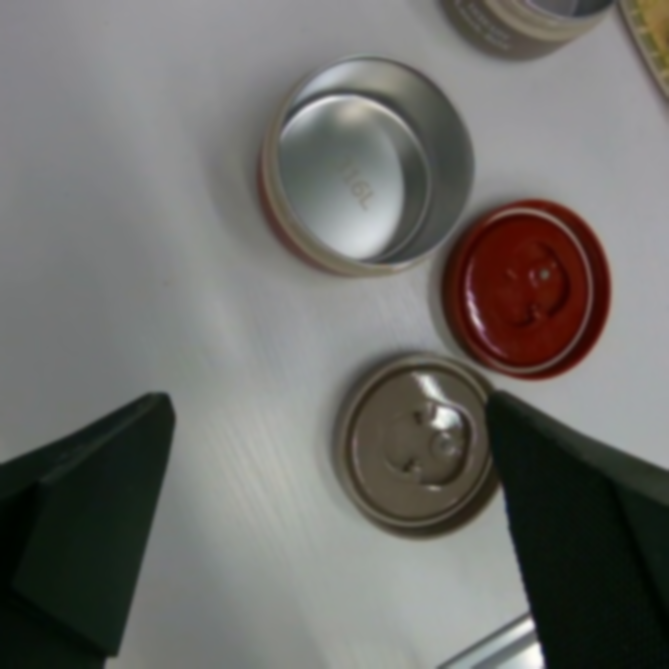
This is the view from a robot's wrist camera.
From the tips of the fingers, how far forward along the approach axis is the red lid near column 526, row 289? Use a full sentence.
Looking down the gripper's axis, the fingertips are behind the red lid near column 526, row 289 by 17.6 centimetres.
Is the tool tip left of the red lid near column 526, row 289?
Yes
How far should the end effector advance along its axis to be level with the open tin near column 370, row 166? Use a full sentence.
Along where the gripper points, the separation between its tips and the open tin near column 370, row 166 is 20.6 centimetres.
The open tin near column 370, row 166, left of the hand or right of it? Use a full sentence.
Measured against the claw, the open tin near column 370, row 166 lies right.
